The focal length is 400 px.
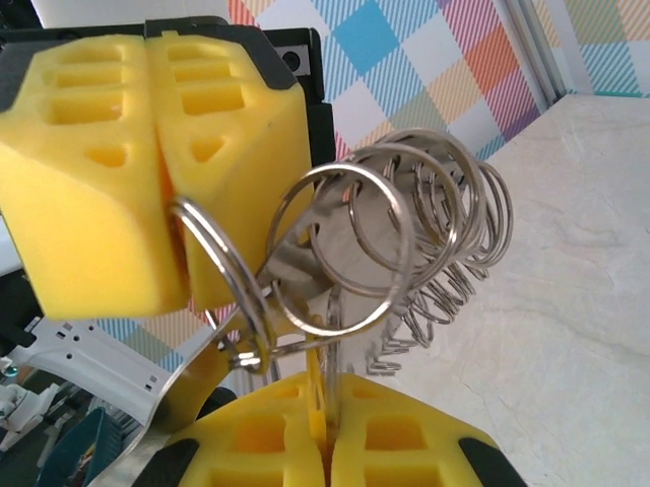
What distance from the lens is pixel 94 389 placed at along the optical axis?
408 mm

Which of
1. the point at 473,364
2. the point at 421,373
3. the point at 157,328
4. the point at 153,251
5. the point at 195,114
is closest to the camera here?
the point at 153,251

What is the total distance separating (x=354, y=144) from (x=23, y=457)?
1281 millimetres

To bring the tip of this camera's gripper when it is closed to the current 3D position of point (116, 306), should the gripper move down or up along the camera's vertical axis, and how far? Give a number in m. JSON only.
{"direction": "up", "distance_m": 0.027}

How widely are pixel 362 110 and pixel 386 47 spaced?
11.0 centimetres

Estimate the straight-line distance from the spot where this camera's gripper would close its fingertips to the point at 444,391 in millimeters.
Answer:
410

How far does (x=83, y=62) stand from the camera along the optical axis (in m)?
0.074

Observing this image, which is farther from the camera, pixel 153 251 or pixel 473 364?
pixel 473 364

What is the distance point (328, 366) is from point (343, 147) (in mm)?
684

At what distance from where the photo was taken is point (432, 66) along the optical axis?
27.81 inches

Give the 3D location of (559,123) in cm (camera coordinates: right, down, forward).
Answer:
(40.7, -20.8, 67.4)

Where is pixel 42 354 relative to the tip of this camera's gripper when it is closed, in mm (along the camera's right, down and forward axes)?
(-268, 70, 285)

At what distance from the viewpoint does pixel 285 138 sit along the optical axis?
6.2 cm

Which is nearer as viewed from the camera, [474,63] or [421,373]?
[421,373]

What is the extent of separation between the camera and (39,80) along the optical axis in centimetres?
6.5

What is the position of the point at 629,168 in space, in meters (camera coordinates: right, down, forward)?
(0.402, -0.099, 0.514)

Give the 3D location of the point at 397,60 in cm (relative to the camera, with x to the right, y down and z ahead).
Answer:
(13.4, -32.0, 68.8)

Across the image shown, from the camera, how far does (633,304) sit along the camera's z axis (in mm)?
392

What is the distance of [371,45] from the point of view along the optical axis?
66.8 cm

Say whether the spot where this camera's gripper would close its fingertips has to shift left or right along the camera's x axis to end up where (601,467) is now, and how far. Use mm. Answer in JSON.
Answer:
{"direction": "right", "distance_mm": 227}

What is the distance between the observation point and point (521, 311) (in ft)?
1.526

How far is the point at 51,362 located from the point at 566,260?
573 millimetres

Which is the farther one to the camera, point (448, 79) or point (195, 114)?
point (448, 79)

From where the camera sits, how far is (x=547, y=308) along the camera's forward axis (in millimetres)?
446

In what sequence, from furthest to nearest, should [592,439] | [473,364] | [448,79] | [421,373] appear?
1. [448,79]
2. [421,373]
3. [473,364]
4. [592,439]

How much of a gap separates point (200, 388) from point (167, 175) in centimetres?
3.7

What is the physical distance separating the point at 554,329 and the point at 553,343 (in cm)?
1.8
